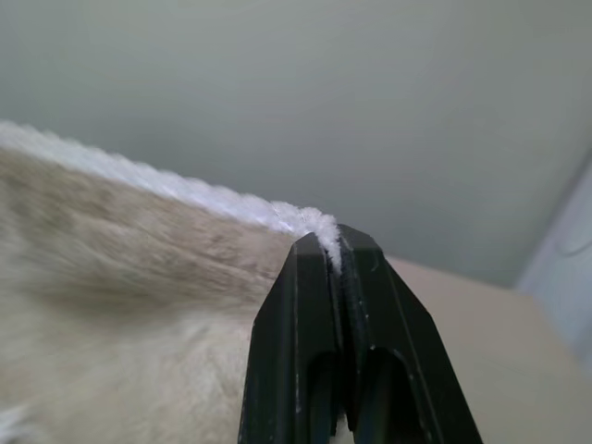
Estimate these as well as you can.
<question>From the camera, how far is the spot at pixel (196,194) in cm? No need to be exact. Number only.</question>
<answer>11</answer>
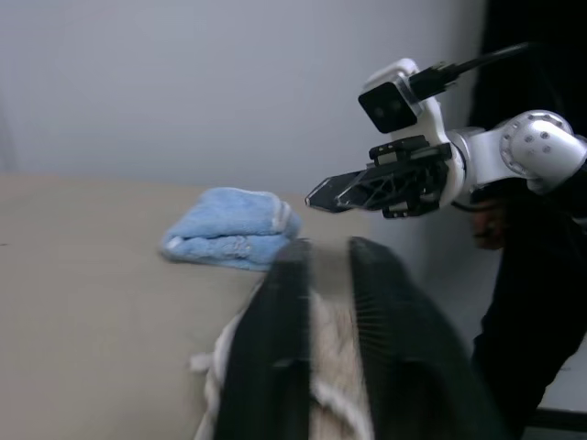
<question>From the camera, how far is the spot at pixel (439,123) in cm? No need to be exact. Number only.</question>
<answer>30</answer>
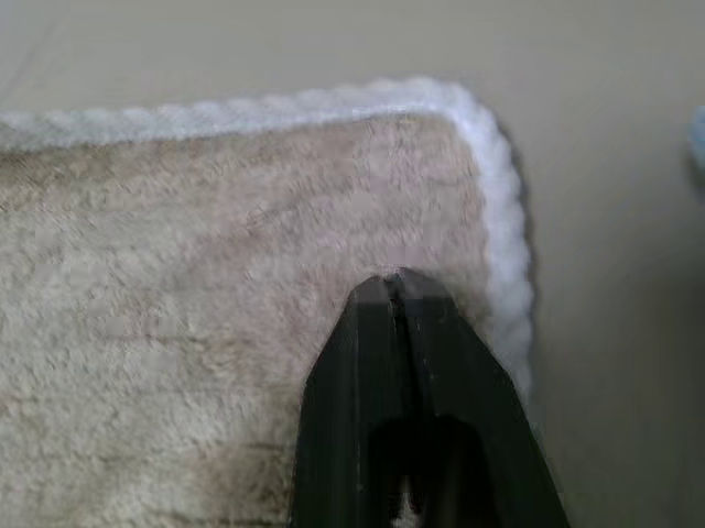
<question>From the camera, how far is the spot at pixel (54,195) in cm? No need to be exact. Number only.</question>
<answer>12</answer>
